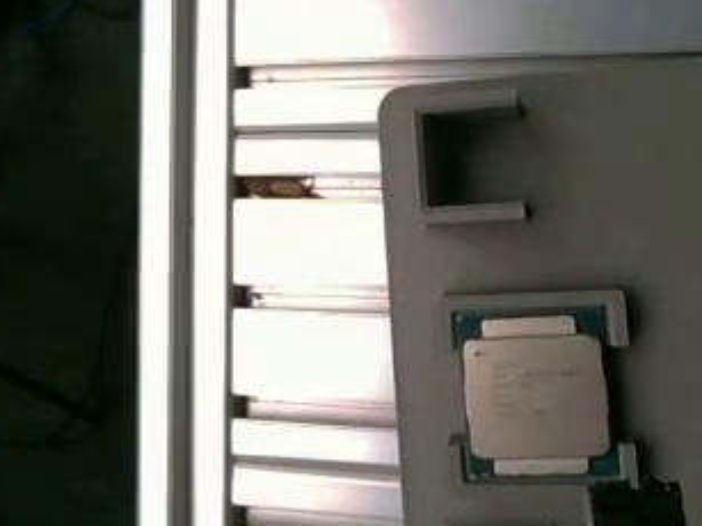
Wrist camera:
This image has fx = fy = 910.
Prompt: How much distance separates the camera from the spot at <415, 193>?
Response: Roughly 301 millimeters.

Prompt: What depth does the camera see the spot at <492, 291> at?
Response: It's 299 millimeters away.

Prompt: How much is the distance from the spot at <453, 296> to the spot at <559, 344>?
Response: Straight line: 36 millimeters.

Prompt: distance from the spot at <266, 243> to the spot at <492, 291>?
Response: About 82 millimeters.

